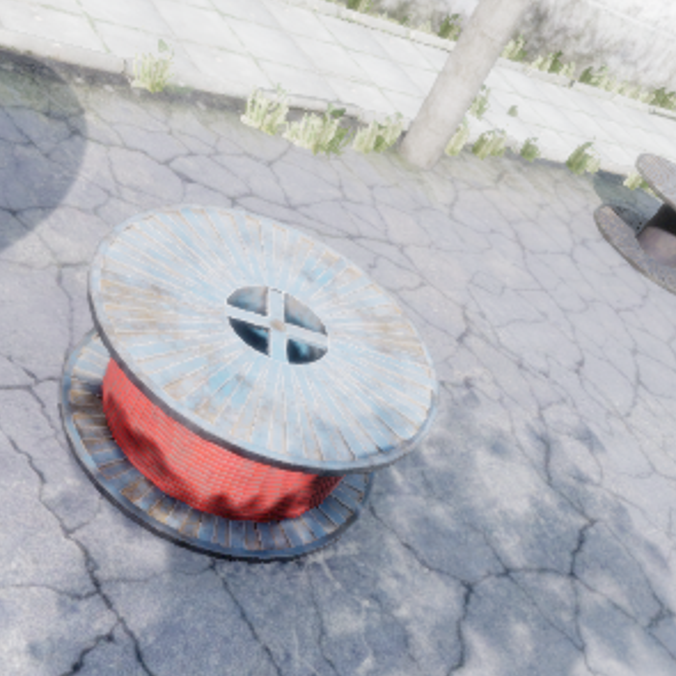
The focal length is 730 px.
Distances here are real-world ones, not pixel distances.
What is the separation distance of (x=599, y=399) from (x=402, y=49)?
750cm

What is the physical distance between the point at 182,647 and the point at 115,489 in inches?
37.4

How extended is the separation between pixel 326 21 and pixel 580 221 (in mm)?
4762

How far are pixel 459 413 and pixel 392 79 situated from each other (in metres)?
6.77

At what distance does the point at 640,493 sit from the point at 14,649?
17.0 ft

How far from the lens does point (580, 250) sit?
32.0 feet

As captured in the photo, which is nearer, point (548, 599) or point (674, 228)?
point (548, 599)

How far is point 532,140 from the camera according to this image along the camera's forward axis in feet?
39.7

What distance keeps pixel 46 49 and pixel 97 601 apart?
18.1 feet

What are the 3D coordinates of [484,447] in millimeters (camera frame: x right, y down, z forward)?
(1154, 904, 5749)

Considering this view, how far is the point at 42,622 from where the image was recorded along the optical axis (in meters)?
3.21

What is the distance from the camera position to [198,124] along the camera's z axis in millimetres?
7539

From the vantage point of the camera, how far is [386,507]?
4770 mm

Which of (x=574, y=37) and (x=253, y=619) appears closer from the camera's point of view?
(x=253, y=619)

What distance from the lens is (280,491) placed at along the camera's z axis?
13.0 ft

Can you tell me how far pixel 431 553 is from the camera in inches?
183

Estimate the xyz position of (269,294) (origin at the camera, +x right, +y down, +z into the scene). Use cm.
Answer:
(-41, -22, 442)

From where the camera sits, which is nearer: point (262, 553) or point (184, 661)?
point (184, 661)

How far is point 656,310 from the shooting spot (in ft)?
31.1

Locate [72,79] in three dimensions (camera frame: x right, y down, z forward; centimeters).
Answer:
(-242, -226, 708)

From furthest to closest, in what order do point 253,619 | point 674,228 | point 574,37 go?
1. point 574,37
2. point 674,228
3. point 253,619

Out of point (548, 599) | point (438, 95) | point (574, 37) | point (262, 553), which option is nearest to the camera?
point (262, 553)

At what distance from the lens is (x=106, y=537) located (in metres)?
3.69
